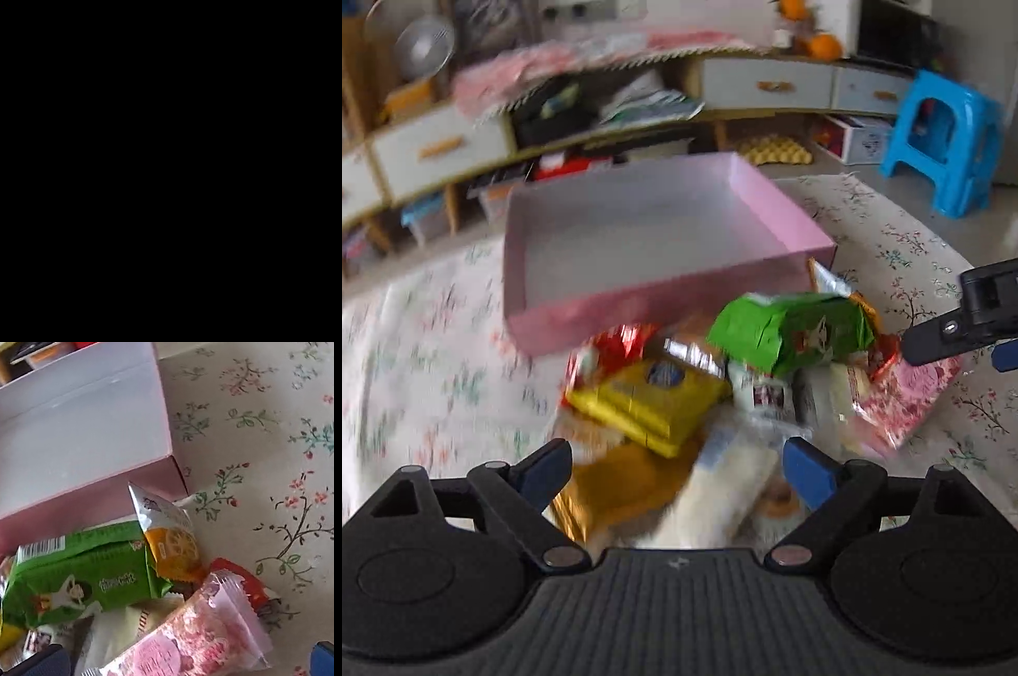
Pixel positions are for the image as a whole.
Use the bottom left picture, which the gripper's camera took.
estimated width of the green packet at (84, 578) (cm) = 4.9
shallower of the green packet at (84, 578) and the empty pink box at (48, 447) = green packet
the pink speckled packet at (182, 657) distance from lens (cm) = 16.9
